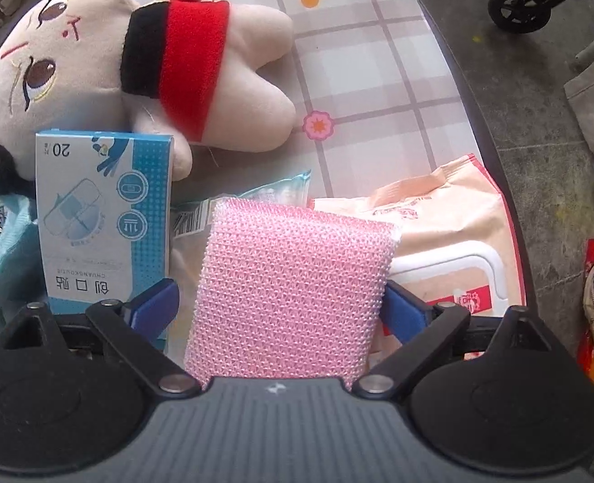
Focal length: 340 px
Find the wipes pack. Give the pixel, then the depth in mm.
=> (444, 223), 163 millimetres
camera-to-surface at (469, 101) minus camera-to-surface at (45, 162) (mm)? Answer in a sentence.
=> The surface at (469, 101) sits 84 millimetres further back.
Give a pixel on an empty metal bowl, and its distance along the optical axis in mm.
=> This photo doesn't show any empty metal bowl.
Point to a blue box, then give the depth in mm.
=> (104, 218), 148 millimetres
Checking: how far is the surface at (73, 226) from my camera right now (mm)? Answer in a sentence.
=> It's roughly 145 millimetres from the lens.
